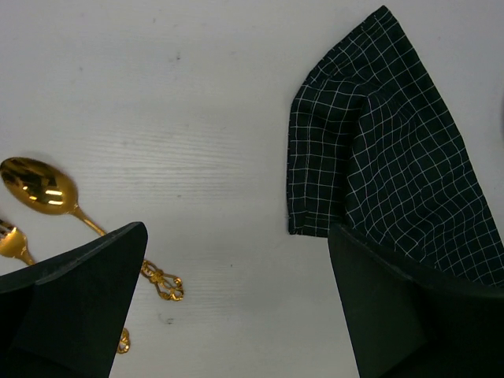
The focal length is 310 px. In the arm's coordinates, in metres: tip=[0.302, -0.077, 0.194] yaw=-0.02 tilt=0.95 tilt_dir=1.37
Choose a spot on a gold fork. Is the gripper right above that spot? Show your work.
Gold fork: at (11, 240)
Spot straight below the gripper: (202, 217)
Error right in the image ~ -0.177 m
Error up in the image ~ -0.021 m
Image right, in the arm's axes = (cos(yaw), sin(yaw)) = (cos(-0.02), sin(-0.02)) = (1.000, -0.020)
Image up, in the arm's axes = (-sin(yaw), cos(yaw)) = (0.020, 1.000)
Move = error right * image right + error up * image up = -0.177 * (1.000, -0.020) + (-0.021) * (0.020, 1.000) = (-0.177, -0.017) m
New position = tip + move = (0.302, -0.077) + (-0.177, -0.017) = (0.125, -0.094) m
Distance to move = sqrt((-0.177)**2 + (-0.017)**2) = 0.178 m
Lined up (within 0.02 m)? 0.178 >= 0.02, so no
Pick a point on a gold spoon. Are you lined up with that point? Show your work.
Gold spoon: at (38, 189)
Spot straight below the gripper: (202, 217)
Error right in the image ~ -0.147 m
Error up in the image ~ 0.026 m
Image right, in the arm's axes = (cos(yaw), sin(yaw)) = (cos(-0.02), sin(-0.02)) = (1.000, -0.020)
Image up, in the arm's axes = (-sin(yaw), cos(yaw)) = (0.020, 1.000)
Move = error right * image right + error up * image up = -0.147 * (1.000, -0.020) + 0.026 * (0.020, 1.000) = (-0.146, 0.029) m
New position = tip + move = (0.302, -0.077) + (-0.146, 0.029) = (0.156, -0.048) m
Distance to move = sqrt((-0.146)**2 + 0.029**2) = 0.149 m
Lined up (within 0.02 m)? 0.149 >= 0.02, so no
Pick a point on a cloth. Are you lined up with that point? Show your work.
Cloth: at (386, 150)
Spot straight below the gripper: (202, 217)
Error right in the image ~ 0.202 m
Error up in the image ~ 0.077 m
Image right, in the arm's axes = (cos(yaw), sin(yaw)) = (cos(-0.02), sin(-0.02)) = (1.000, -0.020)
Image up, in the arm's axes = (-sin(yaw), cos(yaw)) = (0.020, 1.000)
Move = error right * image right + error up * image up = 0.202 * (1.000, -0.020) + 0.077 * (0.020, 1.000) = (0.204, 0.073) m
New position = tip + move = (0.302, -0.077) + (0.204, 0.073) = (0.506, -0.004) m
Distance to move = sqrt(0.204**2 + 0.073**2) = 0.217 m
Lined up (within 0.02 m)? 0.217 >= 0.02, so no
